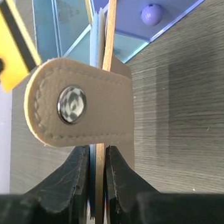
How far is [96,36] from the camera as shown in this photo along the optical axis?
11.8 centimetres

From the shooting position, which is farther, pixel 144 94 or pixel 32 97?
pixel 144 94

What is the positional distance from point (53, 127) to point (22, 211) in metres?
0.04

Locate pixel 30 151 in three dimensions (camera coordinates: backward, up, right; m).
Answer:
(-0.594, -0.089, -0.182)

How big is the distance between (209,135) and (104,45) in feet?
0.51

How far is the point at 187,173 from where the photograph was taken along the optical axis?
249 mm

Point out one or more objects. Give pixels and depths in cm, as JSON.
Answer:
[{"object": "small purple ball", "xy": [152, 14], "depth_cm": 24.1}]

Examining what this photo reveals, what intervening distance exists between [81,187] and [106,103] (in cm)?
3.0

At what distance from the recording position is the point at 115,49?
301 mm

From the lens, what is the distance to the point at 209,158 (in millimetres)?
232

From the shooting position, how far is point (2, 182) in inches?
30.54

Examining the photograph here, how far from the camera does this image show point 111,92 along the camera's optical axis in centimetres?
10.0

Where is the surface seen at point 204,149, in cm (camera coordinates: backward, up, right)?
(-23.7, -3.3, 8.0)

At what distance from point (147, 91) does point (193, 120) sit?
0.225 feet

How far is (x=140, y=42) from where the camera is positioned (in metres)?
0.30

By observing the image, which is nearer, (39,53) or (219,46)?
(219,46)

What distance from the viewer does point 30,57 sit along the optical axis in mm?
256

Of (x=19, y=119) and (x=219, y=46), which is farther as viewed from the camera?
(x=19, y=119)
